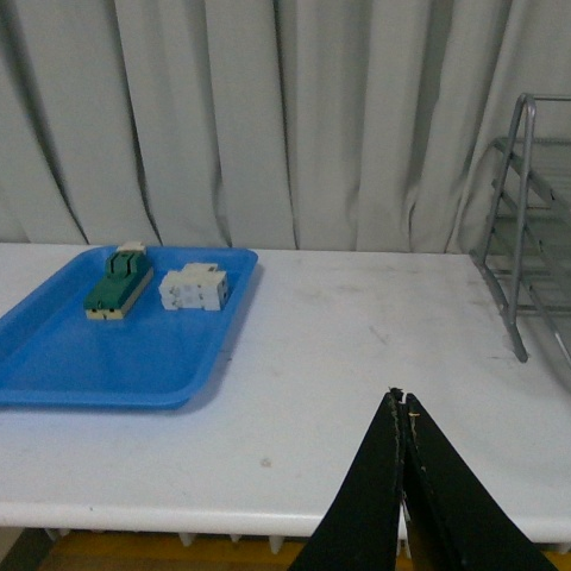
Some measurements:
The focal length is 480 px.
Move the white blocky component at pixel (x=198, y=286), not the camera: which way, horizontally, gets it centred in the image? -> right
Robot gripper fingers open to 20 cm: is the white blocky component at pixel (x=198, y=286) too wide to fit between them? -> no
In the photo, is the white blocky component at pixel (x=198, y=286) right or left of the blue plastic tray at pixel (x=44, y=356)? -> right
